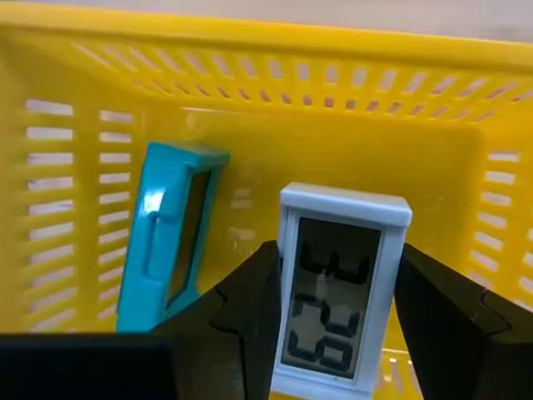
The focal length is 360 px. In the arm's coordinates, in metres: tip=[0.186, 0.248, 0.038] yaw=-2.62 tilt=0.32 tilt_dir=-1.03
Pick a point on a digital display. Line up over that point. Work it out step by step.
Digital display: pixel (344, 293)
Going straight down, the gripper lands at: (336, 266)
Error right in the picture: about 0.001 m
Error up in the picture: about -0.005 m
Picture right, in the arm's axes = (cos(yaw), sin(yaw)) = (cos(-2.62), sin(-2.62)) = (-0.867, -0.498)
Picture up, in the arm's axes = (-sin(yaw), cos(yaw)) = (0.498, -0.867)
Move = error right * picture right + error up * picture up = 0.001 * (-0.867, -0.498) + (-0.005) * (0.498, -0.867) = (-0.003, 0.004) m
Target = tip + move = (0.186, 0.248) + (-0.003, 0.004) = (0.183, 0.252) m
Distance to move = sqrt((-0.003)^2 + 0.004^2) = 0.005 m
Lined up before moving (within 0.02 m)? 0.005 < 0.02, so yes
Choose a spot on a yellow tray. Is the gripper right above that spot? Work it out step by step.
Yellow tray: pixel (280, 78)
Going straight down, the gripper lands at: (336, 266)
Error right in the picture: about -0.017 m
Error up in the picture: about 0.053 m
Picture right, in the arm's axes = (cos(yaw), sin(yaw)) = (cos(-2.62), sin(-2.62)) = (-0.867, -0.498)
Picture up, in the arm's axes = (-sin(yaw), cos(yaw)) = (0.498, -0.867)
Move = error right * picture right + error up * picture up = -0.017 * (-0.867, -0.498) + 0.053 * (0.498, -0.867) = (0.041, -0.037) m
Target = tip + move = (0.186, 0.248) + (0.041, -0.037) = (0.227, 0.211) m
Distance to move = sqrt(0.041^2 + (-0.037)^2) = 0.055 m
Lined up (within 0.02 m)? 0.055 >= 0.02, so no
